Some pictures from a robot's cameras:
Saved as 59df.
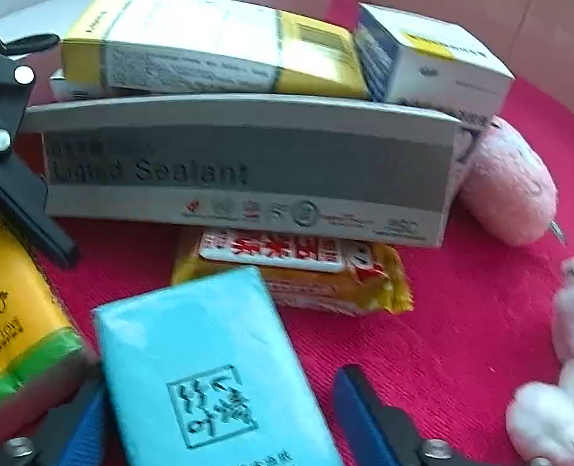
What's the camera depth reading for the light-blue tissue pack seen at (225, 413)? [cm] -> about 8.8 cm
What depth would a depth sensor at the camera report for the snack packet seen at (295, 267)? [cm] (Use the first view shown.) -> about 12.1 cm
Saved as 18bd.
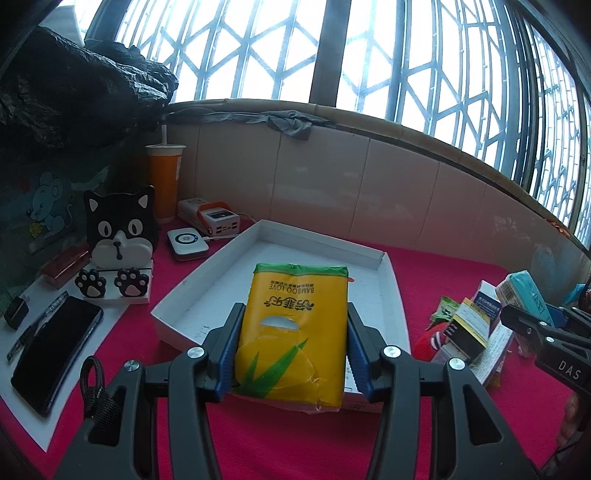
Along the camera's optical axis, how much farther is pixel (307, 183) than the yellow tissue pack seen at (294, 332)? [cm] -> about 40.1 cm
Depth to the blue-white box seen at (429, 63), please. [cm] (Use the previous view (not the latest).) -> about 11.5 cm
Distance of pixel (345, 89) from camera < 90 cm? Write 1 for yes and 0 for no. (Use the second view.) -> 1
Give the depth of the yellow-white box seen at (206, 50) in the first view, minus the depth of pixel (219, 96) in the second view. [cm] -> -47.4 cm
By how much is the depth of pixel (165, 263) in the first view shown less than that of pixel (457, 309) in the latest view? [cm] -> 16.7 cm
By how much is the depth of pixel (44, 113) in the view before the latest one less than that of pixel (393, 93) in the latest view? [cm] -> 40.5 cm
